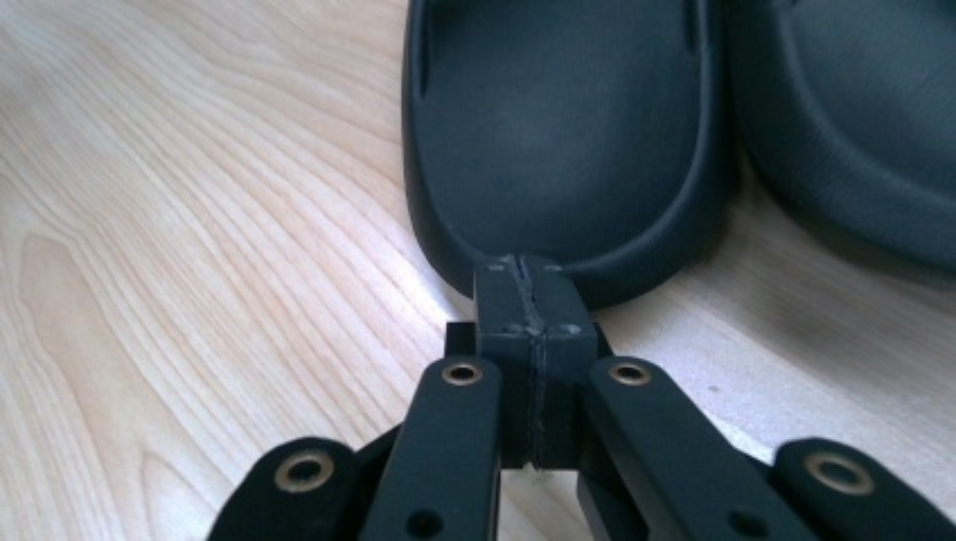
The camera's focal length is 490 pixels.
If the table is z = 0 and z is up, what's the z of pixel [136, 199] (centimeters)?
0.0
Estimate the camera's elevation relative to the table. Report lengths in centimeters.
12.5
